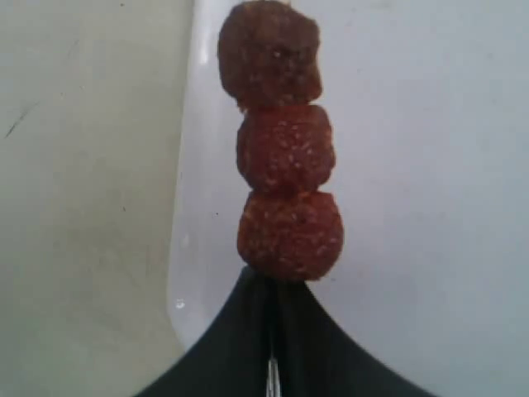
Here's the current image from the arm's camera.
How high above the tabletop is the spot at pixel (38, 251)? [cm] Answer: About 0.0 centimeters.
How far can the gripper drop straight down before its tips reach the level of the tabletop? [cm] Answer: About 6.0 centimeters.
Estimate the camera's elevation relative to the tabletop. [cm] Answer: About 15.5 centimeters.
